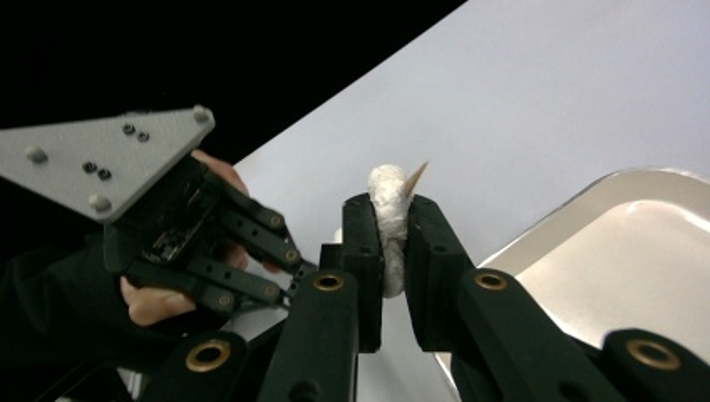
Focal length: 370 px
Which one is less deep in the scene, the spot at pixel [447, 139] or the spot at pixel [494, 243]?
The spot at pixel [494, 243] is closest.
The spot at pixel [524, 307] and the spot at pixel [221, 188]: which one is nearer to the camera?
The spot at pixel [524, 307] is nearer the lens.
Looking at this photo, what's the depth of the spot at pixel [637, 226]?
Looks like 0.183 m.
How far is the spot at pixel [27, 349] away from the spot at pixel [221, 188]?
approx 0.199 m
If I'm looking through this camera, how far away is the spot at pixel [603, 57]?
About 0.276 m from the camera.
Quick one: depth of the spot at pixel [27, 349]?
The depth is 0.252 m.
